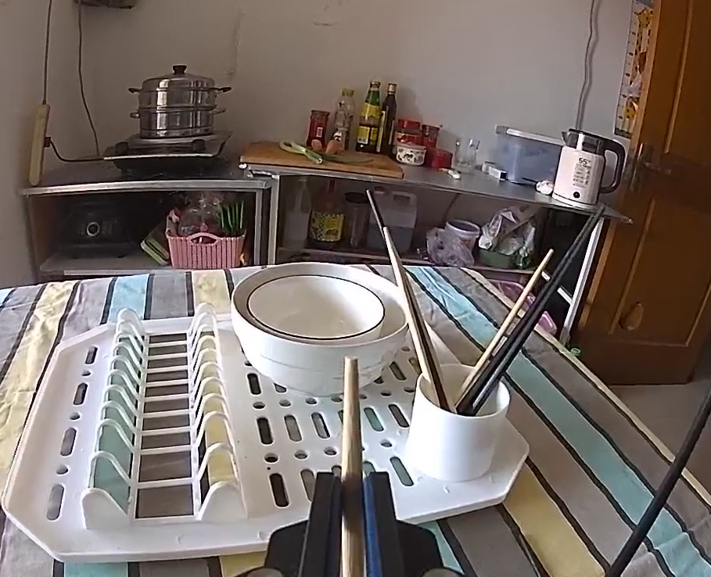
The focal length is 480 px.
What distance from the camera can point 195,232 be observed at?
1293 millimetres

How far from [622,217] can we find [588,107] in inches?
23.36

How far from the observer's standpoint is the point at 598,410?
1.458 feet

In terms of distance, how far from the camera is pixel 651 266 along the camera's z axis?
61.99 inches

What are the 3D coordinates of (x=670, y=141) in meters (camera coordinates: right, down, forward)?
(1.085, -0.557, 1.365)

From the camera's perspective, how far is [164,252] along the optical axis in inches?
51.69

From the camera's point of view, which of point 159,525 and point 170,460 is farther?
point 170,460

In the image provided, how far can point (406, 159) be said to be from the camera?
1558mm

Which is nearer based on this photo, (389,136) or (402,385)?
(402,385)

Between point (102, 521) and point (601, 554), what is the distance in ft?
1.134

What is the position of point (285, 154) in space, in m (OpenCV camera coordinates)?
(-0.196, -0.384, 1.319)

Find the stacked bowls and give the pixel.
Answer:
[317, 324]

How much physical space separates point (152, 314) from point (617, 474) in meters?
0.508

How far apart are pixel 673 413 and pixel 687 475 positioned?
1.688 metres

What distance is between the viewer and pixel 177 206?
53.40 inches

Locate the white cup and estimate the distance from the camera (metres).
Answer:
[457,432], 0.305 metres

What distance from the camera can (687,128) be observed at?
4.427ft

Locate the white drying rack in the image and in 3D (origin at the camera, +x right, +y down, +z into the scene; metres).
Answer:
(63, 504), at (-0.195, 0.135, 0.252)

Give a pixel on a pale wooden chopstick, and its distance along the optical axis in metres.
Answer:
(352, 441), 0.134 metres

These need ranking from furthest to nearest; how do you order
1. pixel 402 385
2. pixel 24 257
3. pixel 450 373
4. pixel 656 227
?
1. pixel 656 227
2. pixel 24 257
3. pixel 402 385
4. pixel 450 373

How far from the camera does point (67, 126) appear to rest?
131.8cm
